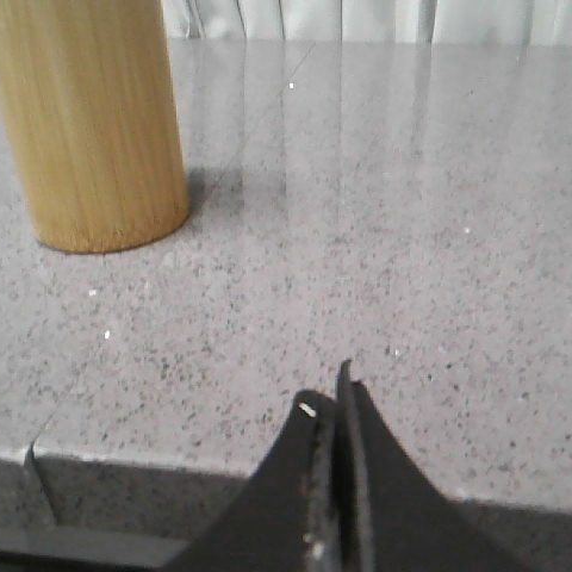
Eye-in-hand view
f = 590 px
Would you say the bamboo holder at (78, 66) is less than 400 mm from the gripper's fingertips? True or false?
true
